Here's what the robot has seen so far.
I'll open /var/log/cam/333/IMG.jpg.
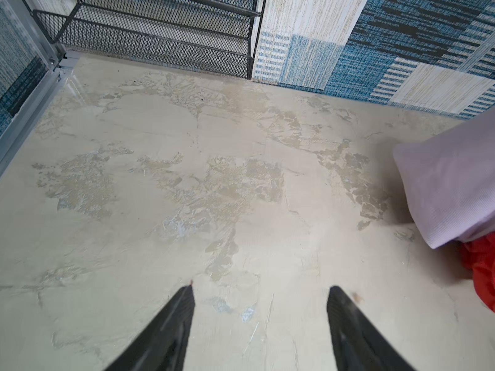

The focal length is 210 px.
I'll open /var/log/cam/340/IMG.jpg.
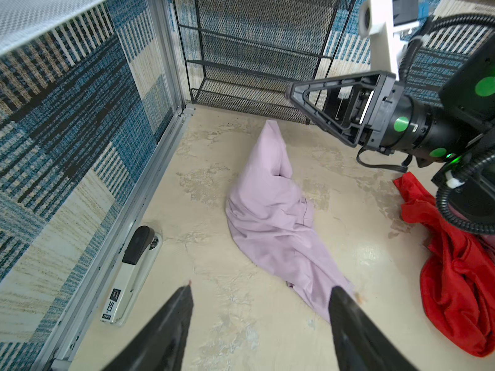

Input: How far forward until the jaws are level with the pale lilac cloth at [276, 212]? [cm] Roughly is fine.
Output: 34 cm
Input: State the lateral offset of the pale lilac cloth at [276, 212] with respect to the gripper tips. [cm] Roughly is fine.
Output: Right: 4 cm
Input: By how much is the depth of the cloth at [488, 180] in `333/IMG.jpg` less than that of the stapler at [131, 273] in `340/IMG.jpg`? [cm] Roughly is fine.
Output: 8 cm
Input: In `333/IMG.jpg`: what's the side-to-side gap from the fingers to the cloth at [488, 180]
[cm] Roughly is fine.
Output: Right: 30 cm
